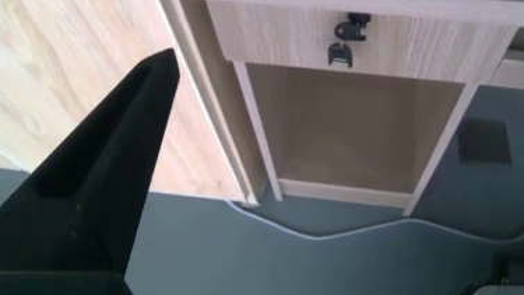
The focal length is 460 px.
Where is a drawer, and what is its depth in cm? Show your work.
Location: (428, 49)
Opposite edges: (217, 30), (503, 55)
Apparent size = sqrt((503 - 217)^2 + (55 - 30)^2) = 287 px
Real size: about 29.3 cm
Depth = focal length * real size / apparent size = 460 * 29.3 / 287 = 47.0 cm
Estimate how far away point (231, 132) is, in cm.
71.1
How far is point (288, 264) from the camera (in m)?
0.93
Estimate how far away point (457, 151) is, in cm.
106.0
